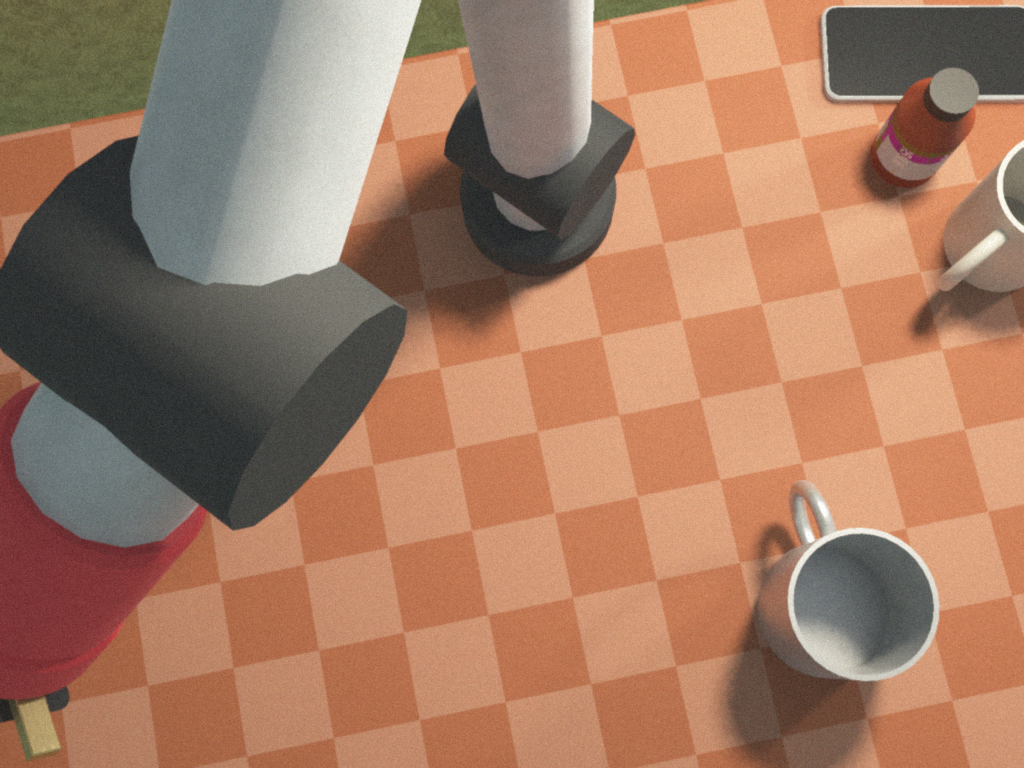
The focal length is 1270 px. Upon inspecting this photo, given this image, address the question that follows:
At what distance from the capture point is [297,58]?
1.007 ft

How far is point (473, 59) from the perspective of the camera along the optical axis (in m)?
0.602

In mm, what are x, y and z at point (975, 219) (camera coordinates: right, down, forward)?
(293, -104, 801)

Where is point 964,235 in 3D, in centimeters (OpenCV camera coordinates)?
(29.4, -9.6, 82.3)

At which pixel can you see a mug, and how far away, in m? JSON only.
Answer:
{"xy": [846, 599], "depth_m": 0.807}

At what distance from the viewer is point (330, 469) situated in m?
0.832

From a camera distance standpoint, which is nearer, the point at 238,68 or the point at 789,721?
the point at 238,68

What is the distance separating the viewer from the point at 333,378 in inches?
13.51

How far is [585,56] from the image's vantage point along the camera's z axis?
602 millimetres

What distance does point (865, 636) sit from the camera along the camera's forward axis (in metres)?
0.802

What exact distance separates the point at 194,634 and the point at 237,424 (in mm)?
526

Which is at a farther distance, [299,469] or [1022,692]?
[1022,692]

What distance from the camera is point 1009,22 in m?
0.885

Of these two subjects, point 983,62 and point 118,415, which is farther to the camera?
point 983,62

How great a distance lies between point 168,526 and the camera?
15.47 inches

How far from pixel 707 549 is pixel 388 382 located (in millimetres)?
236

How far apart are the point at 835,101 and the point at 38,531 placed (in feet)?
2.186

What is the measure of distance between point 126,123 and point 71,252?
1.949 feet
